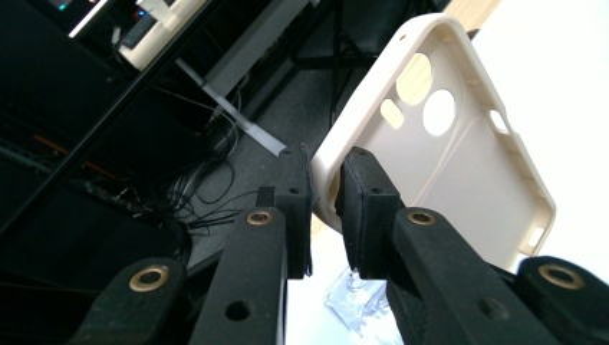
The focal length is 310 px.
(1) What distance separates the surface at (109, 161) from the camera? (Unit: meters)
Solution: 1.580 meters
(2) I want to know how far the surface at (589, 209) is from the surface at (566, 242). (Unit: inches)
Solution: 1.4 inches
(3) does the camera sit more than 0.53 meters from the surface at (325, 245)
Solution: no
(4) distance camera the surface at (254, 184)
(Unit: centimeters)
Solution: 152.3 centimeters
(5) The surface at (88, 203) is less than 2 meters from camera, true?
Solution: yes
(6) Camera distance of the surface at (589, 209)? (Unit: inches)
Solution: 10.5 inches
